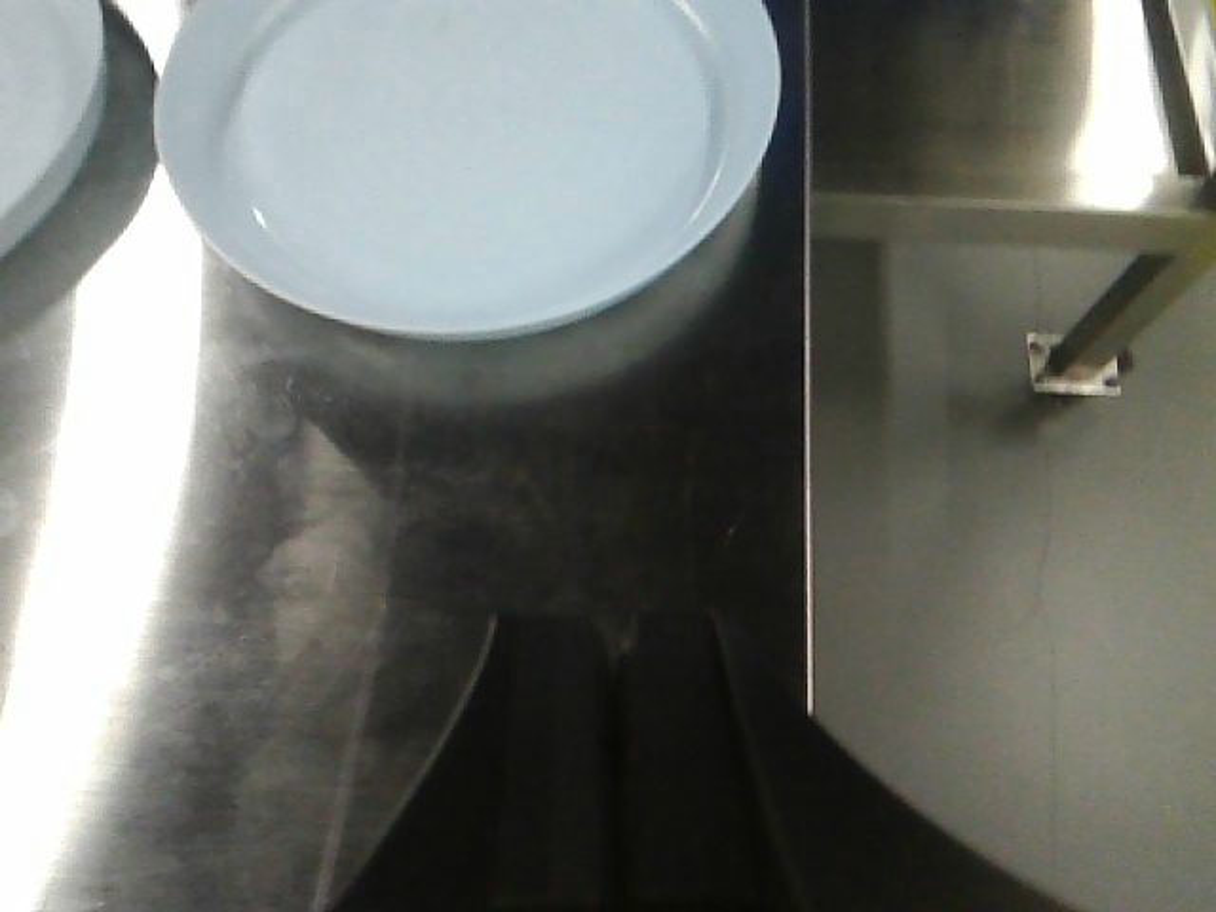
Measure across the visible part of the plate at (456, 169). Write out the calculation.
Physical size ~ 17.3 cm
Opposite edges: (168, 169), (757, 169)
Size in pixels = 757 - 168 = 589 px
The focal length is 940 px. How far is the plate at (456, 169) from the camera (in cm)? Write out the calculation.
Distance = focal length * physical size / size in pixels = 940 * 17.3 / 589 = 27.6 cm
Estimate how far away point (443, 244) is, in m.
0.290
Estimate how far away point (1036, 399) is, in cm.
107.7
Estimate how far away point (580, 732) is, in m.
0.087
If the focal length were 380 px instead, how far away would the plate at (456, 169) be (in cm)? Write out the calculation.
Distance = focal length * physical size / size in pixels = 380 * 17.3 / 589 = 11.2 cm
